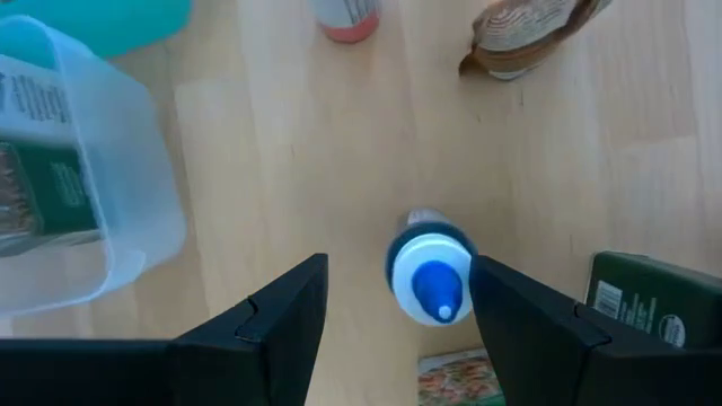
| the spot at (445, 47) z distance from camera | 19.9 centimeters |
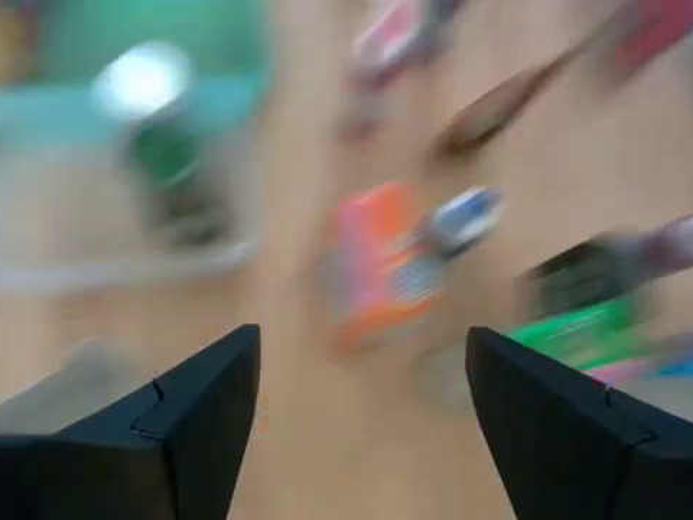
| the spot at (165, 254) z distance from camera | 34.6 centimeters |
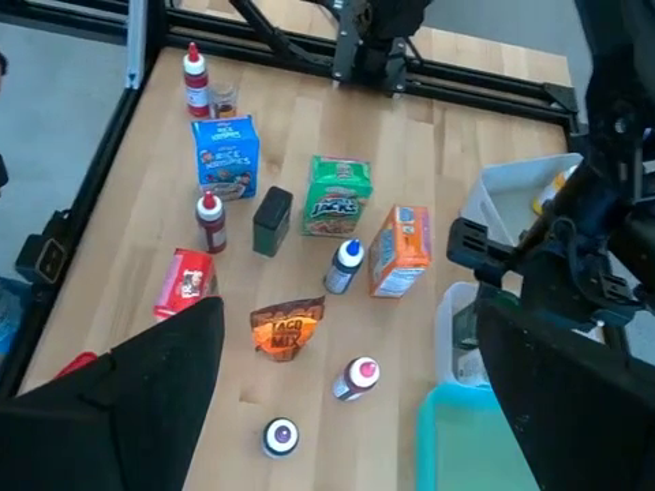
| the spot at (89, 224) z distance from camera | 57.2 centimeters |
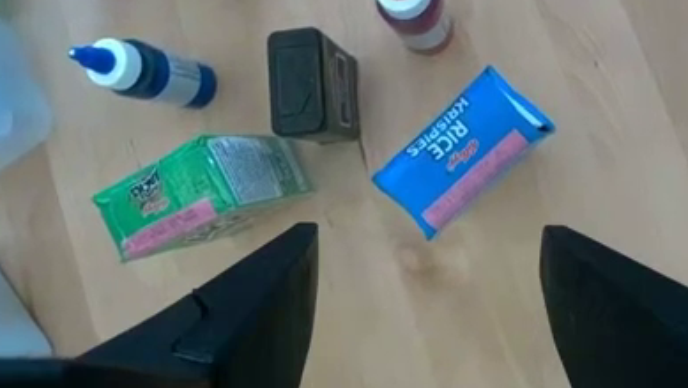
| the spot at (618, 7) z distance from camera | 33.3 centimeters |
